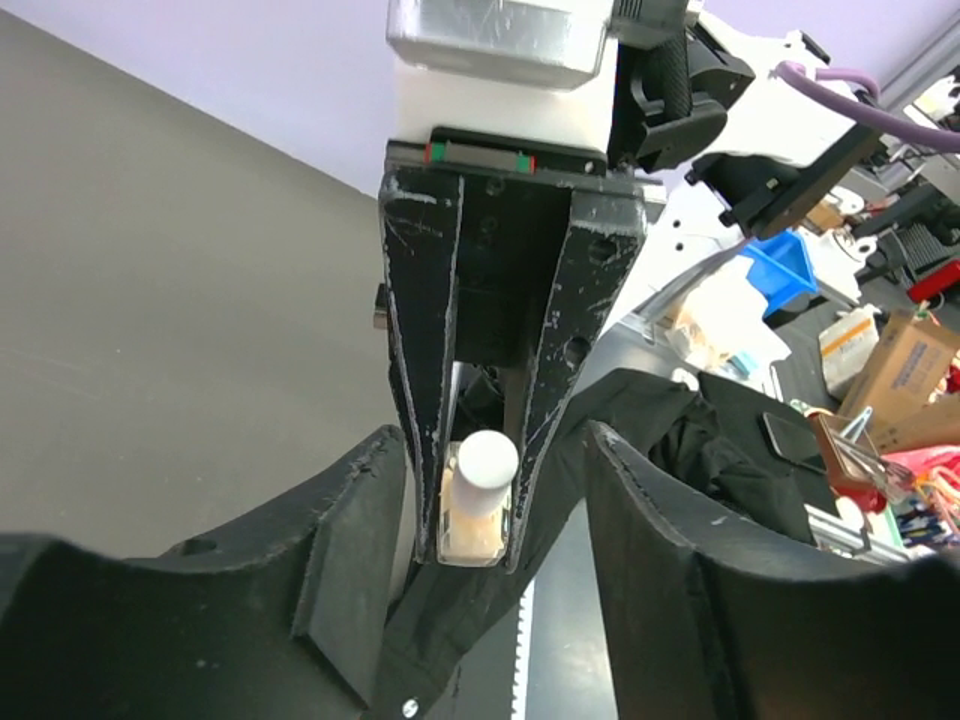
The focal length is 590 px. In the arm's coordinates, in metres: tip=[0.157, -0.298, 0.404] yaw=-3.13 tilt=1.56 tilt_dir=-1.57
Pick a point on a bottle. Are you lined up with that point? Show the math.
Bottle: pixel (473, 525)
Where the gripper would land if lowered straight down: (491, 436)
Error right in the picture ≈ 0.010 m, after correcting for the viewing angle (in raw pixels, the point is left of the landing spot)
Error up in the picture ≈ -0.010 m
Picture right, in the arm's axes = (cos(yaw), sin(yaw)) = (cos(-3.13), sin(-3.13)) = (-1.000, -0.012)
Picture up, in the arm's axes = (-sin(yaw), cos(yaw)) = (0.012, -1.000)
Move = error right × picture right + error up × picture up = 0.010 × (-1.000, -0.012) + (-0.010) × (0.012, -1.000) = (-0.010, 0.010) m
New position = tip + move = (0.157, -0.298) + (-0.010, 0.010) = (0.147, -0.288) m
Length of the move = √((-0.010)² + 0.010²) = 0.014 m
Lined up (within 0.02 m)? 0.014 < 0.02, so yes
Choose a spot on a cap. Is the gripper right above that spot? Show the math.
Cap: pixel (488, 458)
Where the gripper would land if lowered straight down: (491, 436)
Error right in the picture ≈ 0.000 m
Error up in the picture ≈ -0.007 m
Picture right, in the arm's axes = (cos(yaw), sin(yaw)) = (cos(-3.13), sin(-3.13)) = (-1.000, -0.012)
Picture up, in the arm's axes = (-sin(yaw), cos(yaw)) = (0.012, -1.000)
Move = error right × picture right + error up × picture up = 0.000 × (-1.000, -0.012) + (-0.007) × (0.012, -1.000) = (0.000, 0.007) m
New position = tip + move = (0.157, -0.298) + (0.000, 0.007) = (0.157, -0.291) m
Length of the move = √(0.000² + 0.007²) = 0.007 m
Lined up (within 0.02 m)? 0.007 < 0.02, so yes
